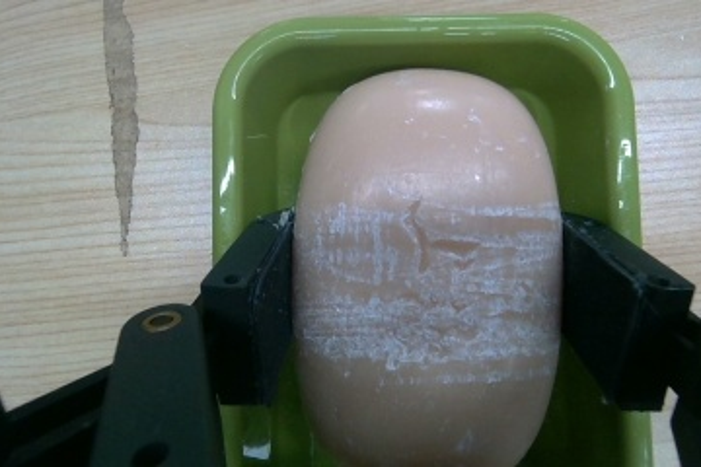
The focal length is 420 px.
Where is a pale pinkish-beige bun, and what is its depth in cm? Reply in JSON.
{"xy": [427, 230], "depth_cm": 7.4}
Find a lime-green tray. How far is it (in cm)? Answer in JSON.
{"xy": [536, 53], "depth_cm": 9.2}
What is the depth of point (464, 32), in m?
0.089
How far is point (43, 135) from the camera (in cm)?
13.1
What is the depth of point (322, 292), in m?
0.078
